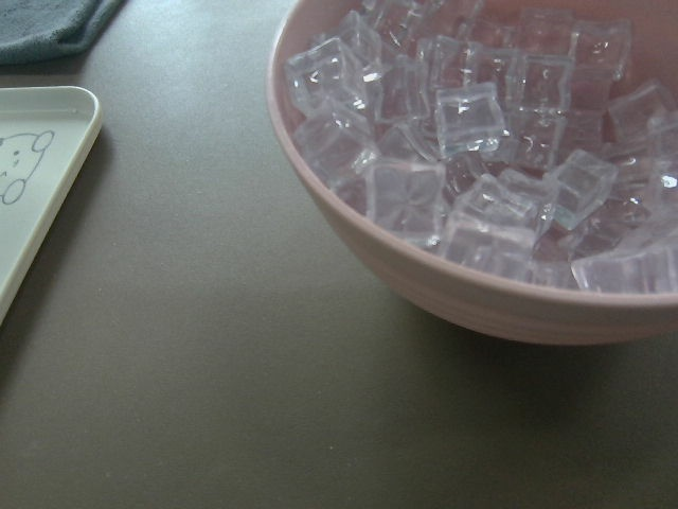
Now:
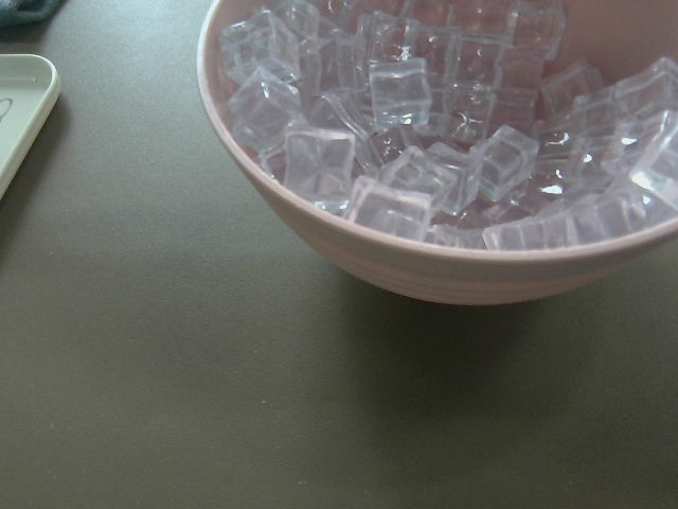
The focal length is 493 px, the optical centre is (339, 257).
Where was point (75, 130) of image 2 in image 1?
[119, 162]
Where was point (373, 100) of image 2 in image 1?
[441, 126]
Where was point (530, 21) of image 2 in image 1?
[594, 41]
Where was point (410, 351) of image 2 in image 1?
[485, 390]
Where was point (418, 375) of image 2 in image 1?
[496, 417]
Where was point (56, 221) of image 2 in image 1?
[103, 255]
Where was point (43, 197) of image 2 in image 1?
[89, 231]
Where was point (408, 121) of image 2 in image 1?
[476, 148]
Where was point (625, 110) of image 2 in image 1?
out of view
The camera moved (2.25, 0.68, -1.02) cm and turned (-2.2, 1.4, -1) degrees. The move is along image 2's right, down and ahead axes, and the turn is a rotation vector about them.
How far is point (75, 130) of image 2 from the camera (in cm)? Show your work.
Same point in image 1: (119, 162)
Lens distortion: small
With the camera's turn undone = (119, 162) rotated by (2.2, -1.4, 1) degrees = (104, 137)
Shift in x = 104 - 75 = 29 px
Pixels from centre = 104 - 339 = -235 px
Depth = (focal length * move right - pixels from centre * move ahead) / shift = (493 * 2.25 - (-235) * (-1.02)) / 29 = (1109.25 - 239.7) / 29 = 869.55 / 29 = 30.0 cm
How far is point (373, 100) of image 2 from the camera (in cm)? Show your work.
Same point in image 1: (441, 126)
Lens distortion: small
With the camera's turn undone = (441, 126) rotated by (2.2, -1.4, 1) degrees = (432, 108)
Shift in x = 432 - 373 = 59 px
Pixels from centre = 432 - 339 = 93 px
Depth = (focal length * move right - pixels from centre * move ahead) / shift = (493 * 2.25 - 93 * (-1.02)) / 59 = (1109.25 - (-94.86)) / 59 = 1204.11 / 59 = 20.4 cm
